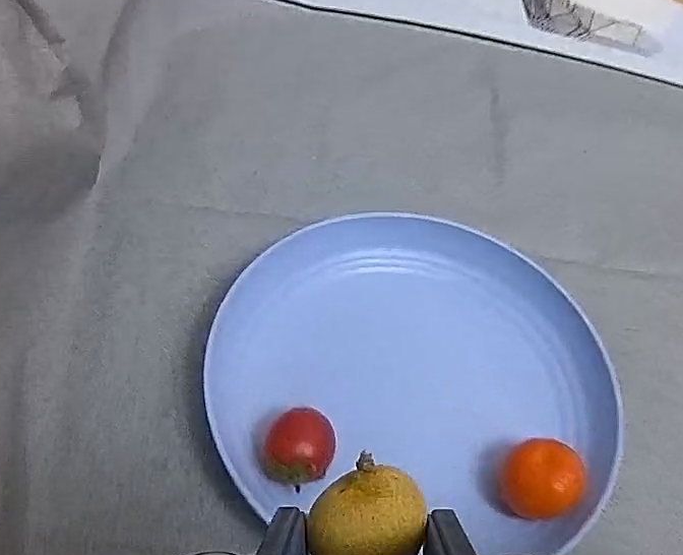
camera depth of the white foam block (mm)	Not in the image
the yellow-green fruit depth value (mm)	133
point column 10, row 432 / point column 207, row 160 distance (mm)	204
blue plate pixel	column 413, row 315
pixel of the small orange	column 542, row 476
